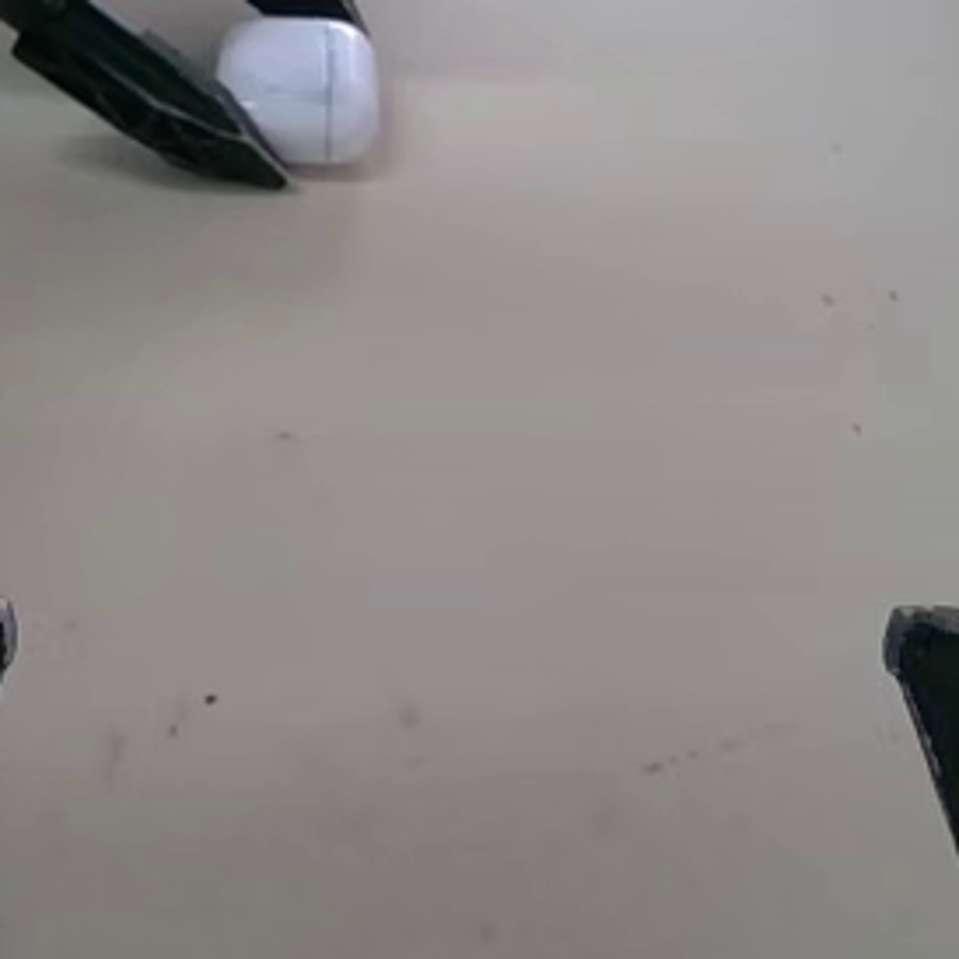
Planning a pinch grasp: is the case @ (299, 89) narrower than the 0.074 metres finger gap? yep
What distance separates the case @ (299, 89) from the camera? about 0.349 metres
